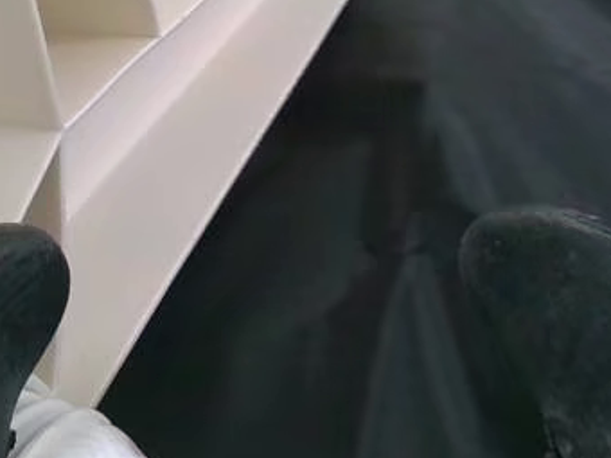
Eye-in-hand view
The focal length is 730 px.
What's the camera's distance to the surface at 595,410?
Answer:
8 centimetres
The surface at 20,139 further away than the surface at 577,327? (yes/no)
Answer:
Yes
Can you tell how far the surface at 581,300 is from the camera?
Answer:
8 centimetres
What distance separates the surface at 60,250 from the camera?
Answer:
9 centimetres
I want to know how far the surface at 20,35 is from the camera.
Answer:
10 centimetres
